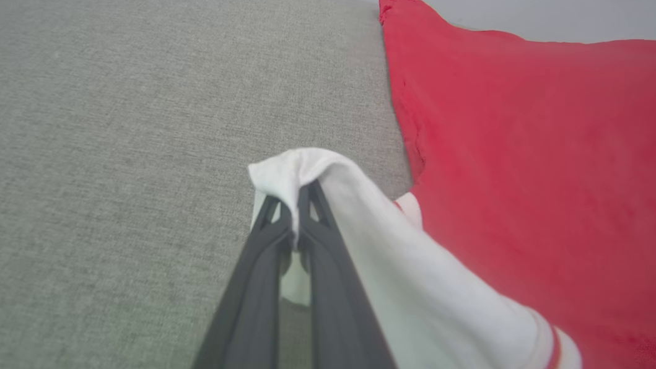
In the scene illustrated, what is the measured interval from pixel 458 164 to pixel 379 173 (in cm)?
4.8

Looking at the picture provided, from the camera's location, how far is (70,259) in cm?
11.6

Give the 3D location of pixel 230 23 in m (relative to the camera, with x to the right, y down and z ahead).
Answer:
(-0.082, -0.135, 0.238)

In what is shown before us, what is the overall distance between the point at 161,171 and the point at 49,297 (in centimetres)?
6.7

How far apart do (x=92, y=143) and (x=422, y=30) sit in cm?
28.1

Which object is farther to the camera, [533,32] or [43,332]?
[533,32]

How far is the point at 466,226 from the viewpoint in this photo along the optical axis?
0.160m

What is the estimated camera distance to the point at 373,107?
0.209 meters

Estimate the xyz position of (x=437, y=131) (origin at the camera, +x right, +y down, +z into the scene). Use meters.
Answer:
(0.070, -0.034, 0.197)

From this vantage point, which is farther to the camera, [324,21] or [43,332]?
[324,21]

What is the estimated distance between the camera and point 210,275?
0.128 meters

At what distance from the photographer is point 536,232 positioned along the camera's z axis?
16.7 centimetres

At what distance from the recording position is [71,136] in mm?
144

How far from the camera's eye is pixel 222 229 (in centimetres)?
13.8

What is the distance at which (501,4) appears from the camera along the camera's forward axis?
21.24 inches

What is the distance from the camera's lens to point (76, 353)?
0.103 meters

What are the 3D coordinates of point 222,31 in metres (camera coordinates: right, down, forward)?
(-0.085, -0.122, 0.227)

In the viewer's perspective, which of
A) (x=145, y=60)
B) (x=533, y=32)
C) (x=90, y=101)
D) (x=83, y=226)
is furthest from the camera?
(x=533, y=32)

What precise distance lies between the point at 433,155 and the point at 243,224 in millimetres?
117

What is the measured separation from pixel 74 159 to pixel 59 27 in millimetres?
136

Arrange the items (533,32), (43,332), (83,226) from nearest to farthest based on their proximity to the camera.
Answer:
(43,332), (83,226), (533,32)

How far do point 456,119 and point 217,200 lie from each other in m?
0.164
